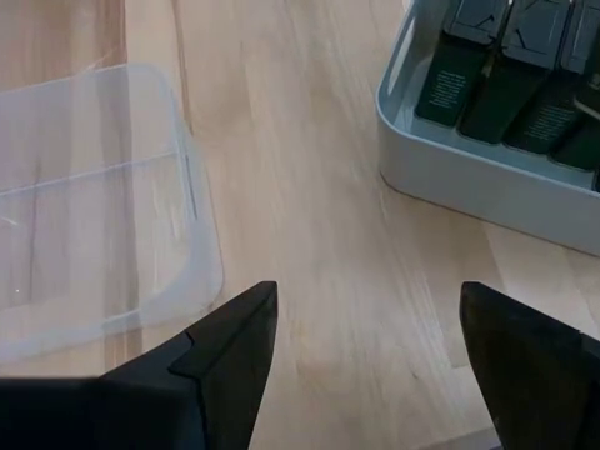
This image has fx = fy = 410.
Report the depth value at the grey tray at (516,188). Reply in plain English. Close to 208 millimeters.
Depth of point (333,83) from the viewer? Reply in plain English. About 316 millimeters.
Is point (319,243) in excess of 510 millimeters from the lens? No.
Tell me which of point (380,25) and point (83,323) sits nearer to the lens. Reply in plain English. Point (83,323).
